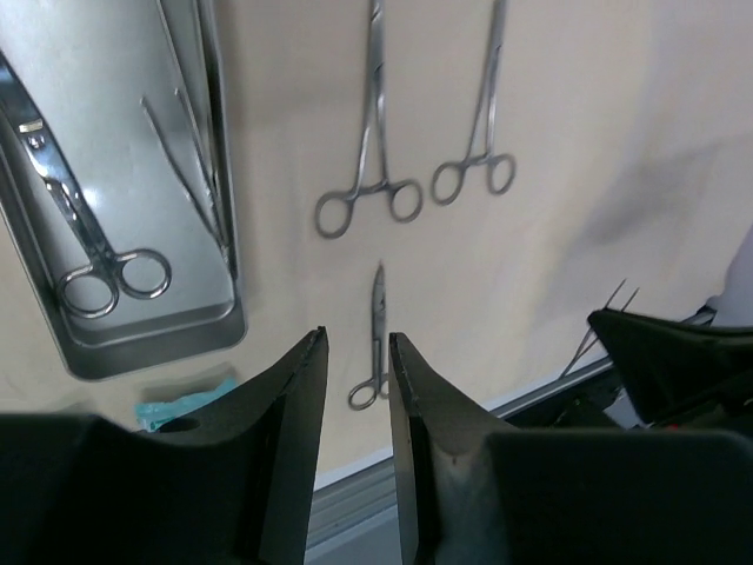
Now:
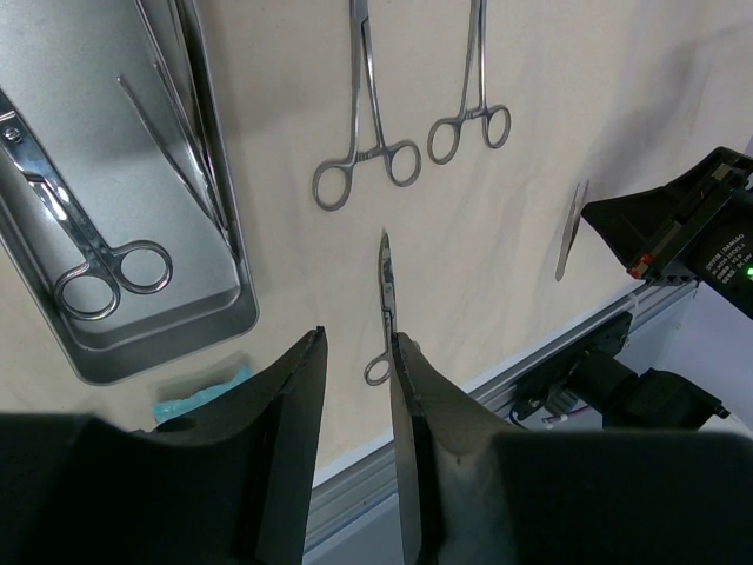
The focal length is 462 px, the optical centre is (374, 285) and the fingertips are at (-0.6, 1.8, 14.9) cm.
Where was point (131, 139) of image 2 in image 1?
[146, 156]
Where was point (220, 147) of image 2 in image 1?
[226, 165]
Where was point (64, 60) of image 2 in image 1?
[93, 82]
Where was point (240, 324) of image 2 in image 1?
[229, 337]
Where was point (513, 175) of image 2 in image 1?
[514, 221]
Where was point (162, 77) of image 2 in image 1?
[183, 104]
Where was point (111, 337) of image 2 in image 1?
[105, 335]
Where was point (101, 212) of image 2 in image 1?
[110, 219]
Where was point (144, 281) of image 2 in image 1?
[142, 287]
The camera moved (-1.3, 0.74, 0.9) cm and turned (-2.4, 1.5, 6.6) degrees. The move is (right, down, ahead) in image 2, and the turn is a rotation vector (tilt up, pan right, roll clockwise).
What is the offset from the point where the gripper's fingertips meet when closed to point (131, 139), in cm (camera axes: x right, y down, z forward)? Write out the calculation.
Same point in image 1: (146, 156)
Lens distortion: small
Corrected for the turn = (146, 156) rotated by (2.4, -1.5, -6.6) degrees = (113, 162)
Disparity in y = 162 - 139 = 23 px
Pixels from centre = 162 - 285 = -123 px
Depth = (focal length × move down - pixels from centre × move ahead) / disparity = (462 × 0.74 - (-123) × 0.9) / 23 = (341.88 - (-110.7)) / 23 = 452.58 / 23 = 19.7 cm
Right of the camera ≈ -10.5 cm
Down from the camera ≈ -6.3 cm
From the fingertips = (right, down, depth) - fingertips = (-10.5, -6.3, 19.7) - (-0.6, 1.8, 14.9) = (-9.9, -8.1, 4.8) cm
Would the fingertips close on that exact spot? no
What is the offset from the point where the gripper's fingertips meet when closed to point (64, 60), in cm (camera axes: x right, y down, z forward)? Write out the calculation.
Same point in image 1: (93, 82)
Lens distortion: small
Corrected for the turn = (93, 82) rotated by (2.4, -1.5, -6.6) degrees = (47, 91)
Disparity in y = 91 - 60 = 31 px
Pixels from centre = 91 - 285 = -194 px
Depth = (focal length × move down - pixels from centre × move ahead) / disparity = (462 × 0.74 - (-194) × 0.9) / 31 = (341.88 - (-174.6)) / 31 = 516.48 / 31 = 16.7 cm
Right of the camera ≈ -11.4 cm
Down from the camera ≈ -8.3 cm
From the fingertips = (right, down, depth) - fingertips = (-11.4, -8.3, 16.7) - (-0.6, 1.8, 14.9) = (-10.8, -10.1, 1.8) cm
Would the fingertips close on that exact spot? no
